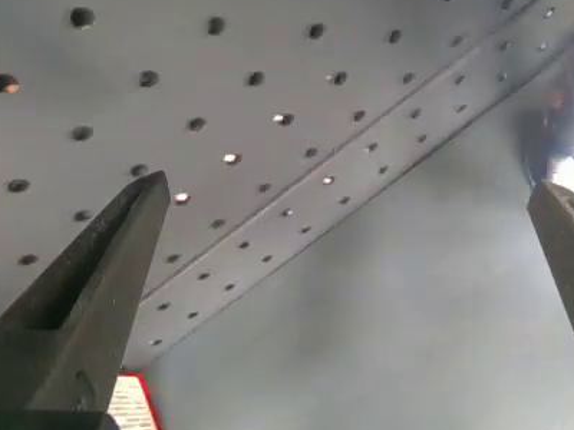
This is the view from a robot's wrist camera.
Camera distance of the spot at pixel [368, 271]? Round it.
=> Somewhere near 24cm.
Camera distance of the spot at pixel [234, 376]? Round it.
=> Somewhere near 24cm.
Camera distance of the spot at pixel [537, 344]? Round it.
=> Somewhere near 20cm.
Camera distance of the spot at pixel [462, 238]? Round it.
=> Somewhere near 23cm.
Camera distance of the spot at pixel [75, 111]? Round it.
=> Somewhere near 14cm.
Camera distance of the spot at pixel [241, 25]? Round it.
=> Somewhere near 14cm.
